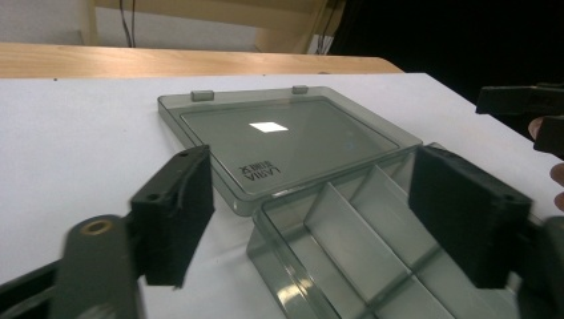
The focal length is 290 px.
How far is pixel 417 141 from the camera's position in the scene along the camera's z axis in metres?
0.264

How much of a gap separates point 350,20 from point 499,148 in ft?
3.970

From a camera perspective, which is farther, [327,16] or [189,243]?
[327,16]

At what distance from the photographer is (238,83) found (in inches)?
12.27

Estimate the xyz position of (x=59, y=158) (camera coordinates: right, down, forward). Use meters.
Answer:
(-0.134, -0.001, 0.172)

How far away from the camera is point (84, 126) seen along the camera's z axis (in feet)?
0.647

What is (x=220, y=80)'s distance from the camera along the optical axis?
0.994ft

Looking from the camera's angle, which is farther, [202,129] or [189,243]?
[202,129]

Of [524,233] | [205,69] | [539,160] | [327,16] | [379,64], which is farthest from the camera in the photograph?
[327,16]

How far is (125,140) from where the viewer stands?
0.200 meters

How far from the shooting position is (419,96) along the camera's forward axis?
460 mm

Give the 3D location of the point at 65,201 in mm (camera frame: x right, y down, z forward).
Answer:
(-117, 22, 154)

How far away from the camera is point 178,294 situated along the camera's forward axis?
138 mm

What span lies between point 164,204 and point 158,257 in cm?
1.4

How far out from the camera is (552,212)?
31.5 centimetres

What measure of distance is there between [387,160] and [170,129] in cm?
16.4

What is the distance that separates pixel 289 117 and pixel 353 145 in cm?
6.9

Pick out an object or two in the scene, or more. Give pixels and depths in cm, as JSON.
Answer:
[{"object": "box wall", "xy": [280, 265], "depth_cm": 13.8}]
